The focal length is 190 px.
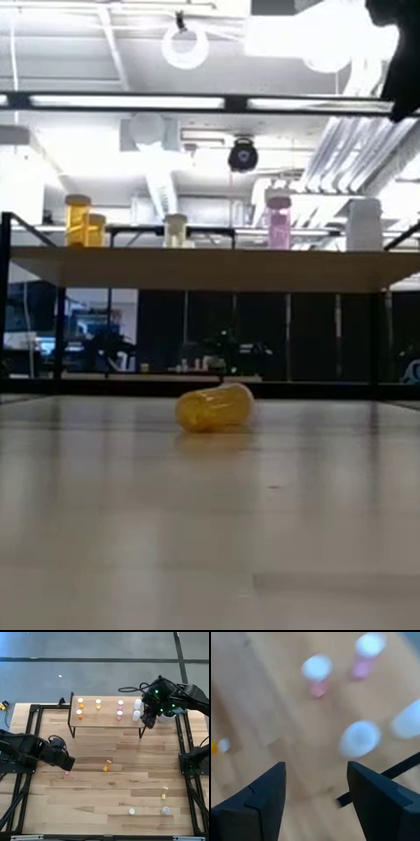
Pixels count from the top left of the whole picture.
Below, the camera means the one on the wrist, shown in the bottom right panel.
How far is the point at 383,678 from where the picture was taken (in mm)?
266

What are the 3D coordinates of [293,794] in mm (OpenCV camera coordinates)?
(-46, 118, 379)

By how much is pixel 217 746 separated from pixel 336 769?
289 millimetres

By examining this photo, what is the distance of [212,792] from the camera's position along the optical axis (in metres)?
0.379

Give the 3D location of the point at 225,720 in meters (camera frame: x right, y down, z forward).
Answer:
(-0.203, -0.036, 0.412)

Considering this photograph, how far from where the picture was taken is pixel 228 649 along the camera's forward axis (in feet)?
1.477

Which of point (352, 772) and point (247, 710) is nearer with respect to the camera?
point (352, 772)

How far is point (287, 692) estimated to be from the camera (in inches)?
10.39

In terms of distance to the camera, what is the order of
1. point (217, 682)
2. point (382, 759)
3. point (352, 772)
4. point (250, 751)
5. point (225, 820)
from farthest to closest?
point (217, 682) > point (250, 751) > point (382, 759) > point (352, 772) > point (225, 820)

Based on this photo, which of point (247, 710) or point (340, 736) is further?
point (247, 710)

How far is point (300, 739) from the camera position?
1.323 feet

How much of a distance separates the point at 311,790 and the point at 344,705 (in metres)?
0.200

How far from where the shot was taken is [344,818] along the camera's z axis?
0.370 meters

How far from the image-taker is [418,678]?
264mm

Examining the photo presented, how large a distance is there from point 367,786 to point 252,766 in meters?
0.349

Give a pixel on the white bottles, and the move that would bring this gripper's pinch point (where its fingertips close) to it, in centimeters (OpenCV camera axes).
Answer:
[360,737], offset (3.9, -1.7, 7.2)

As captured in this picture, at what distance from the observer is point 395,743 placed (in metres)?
0.246

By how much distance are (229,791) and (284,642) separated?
1.004 ft
